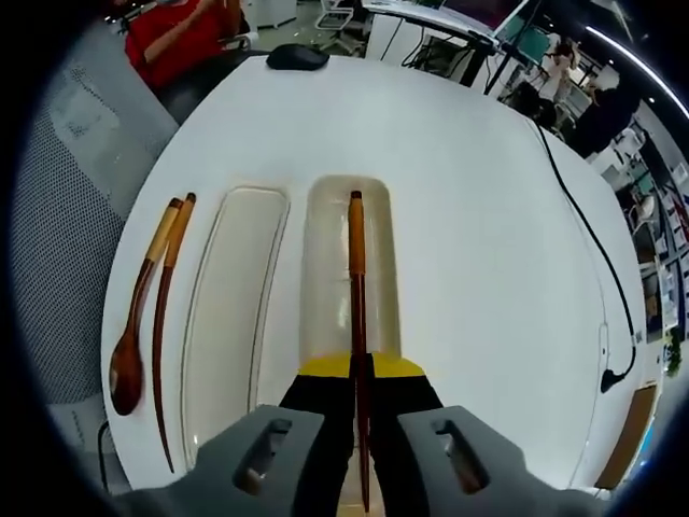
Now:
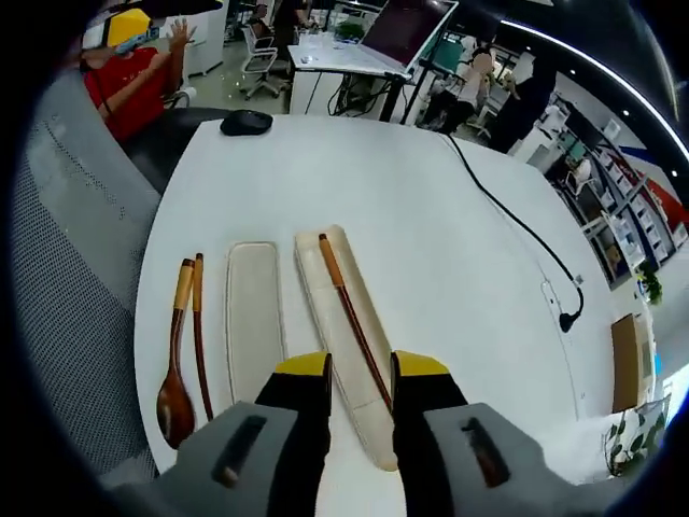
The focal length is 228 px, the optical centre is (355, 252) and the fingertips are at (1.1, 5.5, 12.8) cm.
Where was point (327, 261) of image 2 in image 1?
[352, 231]
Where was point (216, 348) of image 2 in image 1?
[177, 317]
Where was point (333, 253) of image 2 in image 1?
[363, 223]
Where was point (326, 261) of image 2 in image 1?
[351, 231]
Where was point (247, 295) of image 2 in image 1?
[230, 254]
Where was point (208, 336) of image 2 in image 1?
[172, 300]
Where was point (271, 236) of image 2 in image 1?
[289, 185]
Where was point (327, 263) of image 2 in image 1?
[351, 234]
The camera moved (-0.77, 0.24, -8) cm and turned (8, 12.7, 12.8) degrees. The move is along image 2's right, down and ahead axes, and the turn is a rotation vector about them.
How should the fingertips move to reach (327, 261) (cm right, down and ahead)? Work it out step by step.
Same point in image 1: (352, 231)
Lens distortion: small
Corrected for the turn = (352, 231) rotated by (-8, -12.7, -12.8) degrees = (300, 270)
Parallax in x = 300 - 327 = -27 px
Pixels from centre = 300 - 355 = -55 px
Depth = (focal length · move right - pixels from centre · move ahead) / parallax = (228 · (-0.77) - (-55) · (-8)) / (-27) = (-175.56 - 440) / (-27) = -615.56 / (-27) = 22.8 cm
Right of the camera = (x - centre x) · depth / focal length = (327 - 355) · 22.8 / 228 = -2.8 cm
Down from the camera = (y - centre y) · depth / focal length = (261 - 252) · 22.8 / 228 = 0.9 cm
From the fingertips = (right, down, depth) - fingertips = (-2.8, 0.9, 22.8) - (1.1, 5.5, 12.8) = (-3.9, -4.6, 10.0) cm
Would the fingertips close on that exact spot? no
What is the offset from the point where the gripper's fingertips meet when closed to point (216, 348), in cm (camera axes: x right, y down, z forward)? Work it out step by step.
Same point in image 1: (177, 317)
Lens distortion: too large to triangulate
Depth by eye ≈ 16.0 cm
Right of the camera ≈ -12.2 cm
Down from the camera ≈ 8.4 cm
From the fingertips = (right, down, depth) - fingertips = (-12.2, 8.4, 16.0) - (1.1, 5.5, 12.8) = (-13.3, 2.9, 3.2) cm
Would the fingertips close on that exact spot? no
